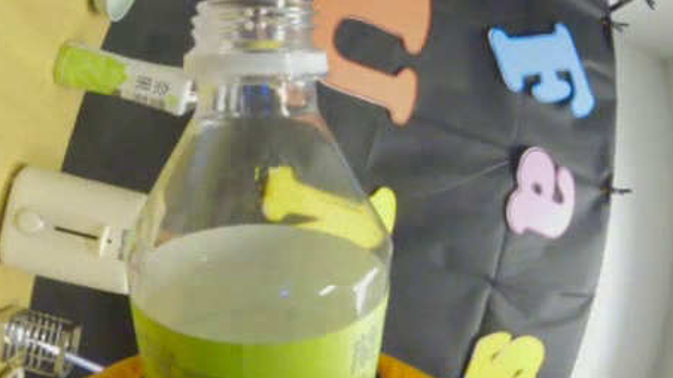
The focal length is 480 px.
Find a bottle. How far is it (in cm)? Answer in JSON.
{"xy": [258, 246], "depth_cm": 9.4}
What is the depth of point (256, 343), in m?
0.089
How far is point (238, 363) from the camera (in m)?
0.090
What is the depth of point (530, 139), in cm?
102.9
